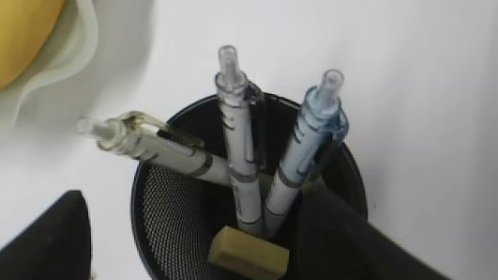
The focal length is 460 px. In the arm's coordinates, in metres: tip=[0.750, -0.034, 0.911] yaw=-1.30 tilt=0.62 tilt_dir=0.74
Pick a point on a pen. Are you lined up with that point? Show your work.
Pen: at (322, 117)
Where the gripper would land if it went straight down: (248, 207)
Offset right in the picture ~ 0.032 m
Offset up in the picture ~ 0.029 m
Picture right, in the arm's axes = (cos(yaw), sin(yaw)) = (cos(-1.30), sin(-1.30)) = (0.267, -0.964)
Picture up, in the arm's axes = (-sin(yaw), cos(yaw)) = (0.964, 0.267)
Move = offset right * picture right + offset up * picture up = 0.032 * (0.267, -0.964) + 0.029 * (0.964, 0.267) = (0.037, -0.023) m
New position = tip + move = (0.750, -0.034) + (0.037, -0.023) = (0.787, -0.057) m
Distance to move = sqrt(0.037**2 + (-0.023)**2) = 0.044 m
Lined up (within 0.02 m)? 0.044 >= 0.02, so no
